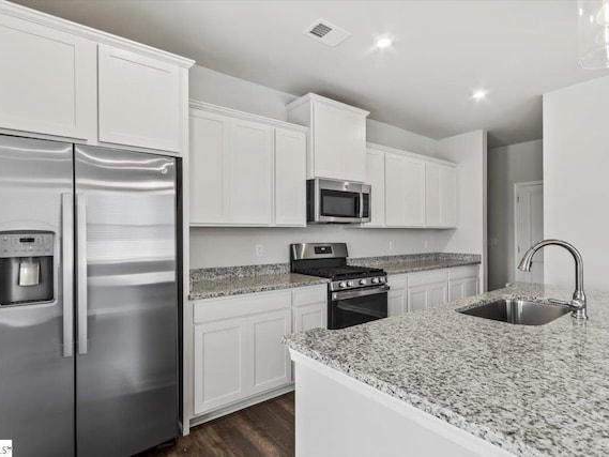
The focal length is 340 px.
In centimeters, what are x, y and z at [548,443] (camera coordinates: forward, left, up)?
(61, -43, -38)

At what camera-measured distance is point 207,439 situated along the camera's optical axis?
2.21m

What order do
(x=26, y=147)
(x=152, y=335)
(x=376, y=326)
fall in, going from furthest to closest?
(x=152, y=335) > (x=26, y=147) > (x=376, y=326)

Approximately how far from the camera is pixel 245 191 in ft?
9.33

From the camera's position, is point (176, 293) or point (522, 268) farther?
point (176, 293)

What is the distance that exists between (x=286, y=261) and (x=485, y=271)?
2944 mm

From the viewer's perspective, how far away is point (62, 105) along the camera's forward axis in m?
1.80

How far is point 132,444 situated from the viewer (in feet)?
6.42

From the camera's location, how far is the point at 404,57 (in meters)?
2.79

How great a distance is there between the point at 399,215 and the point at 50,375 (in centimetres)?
364

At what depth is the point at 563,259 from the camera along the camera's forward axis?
135 inches

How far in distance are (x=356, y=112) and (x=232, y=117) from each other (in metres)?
1.39

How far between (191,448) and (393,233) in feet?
11.2

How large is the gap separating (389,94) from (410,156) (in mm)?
1027

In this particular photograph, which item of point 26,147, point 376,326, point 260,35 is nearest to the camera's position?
point 376,326

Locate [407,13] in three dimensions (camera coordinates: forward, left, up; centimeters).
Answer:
(222, -66, 139)

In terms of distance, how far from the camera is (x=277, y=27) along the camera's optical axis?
236 cm

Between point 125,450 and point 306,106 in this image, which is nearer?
point 125,450

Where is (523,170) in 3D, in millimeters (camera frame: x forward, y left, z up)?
(5395, -3431, 905)

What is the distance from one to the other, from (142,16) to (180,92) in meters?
0.57

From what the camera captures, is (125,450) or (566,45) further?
(566,45)

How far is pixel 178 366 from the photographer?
2.19 meters

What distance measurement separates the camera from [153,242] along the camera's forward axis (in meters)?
2.03
